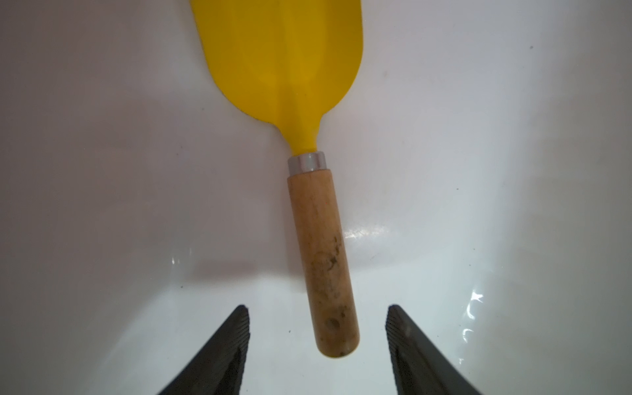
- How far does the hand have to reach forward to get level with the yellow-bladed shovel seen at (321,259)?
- 1.3 centimetres
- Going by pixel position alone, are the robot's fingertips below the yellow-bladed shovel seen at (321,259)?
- yes
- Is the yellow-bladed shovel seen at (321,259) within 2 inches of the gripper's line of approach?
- yes
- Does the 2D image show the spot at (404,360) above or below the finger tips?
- below
